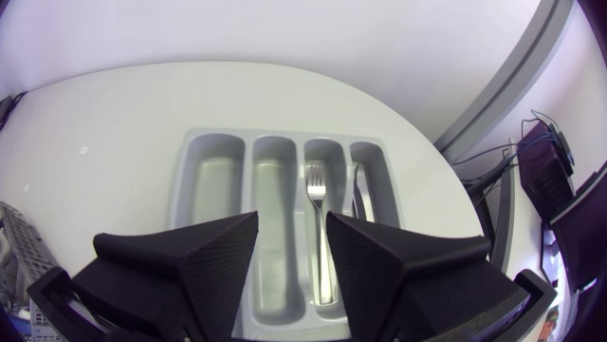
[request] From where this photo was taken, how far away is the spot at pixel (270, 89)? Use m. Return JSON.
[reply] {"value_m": 0.409}
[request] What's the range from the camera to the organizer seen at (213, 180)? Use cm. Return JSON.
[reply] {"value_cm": 28.9}
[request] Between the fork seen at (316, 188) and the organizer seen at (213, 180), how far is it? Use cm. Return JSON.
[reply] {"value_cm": 14.5}
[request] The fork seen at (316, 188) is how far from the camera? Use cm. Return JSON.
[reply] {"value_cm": 29.8}
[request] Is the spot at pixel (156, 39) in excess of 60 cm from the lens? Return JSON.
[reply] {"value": false}
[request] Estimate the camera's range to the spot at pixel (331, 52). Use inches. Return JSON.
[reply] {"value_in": 18.2}
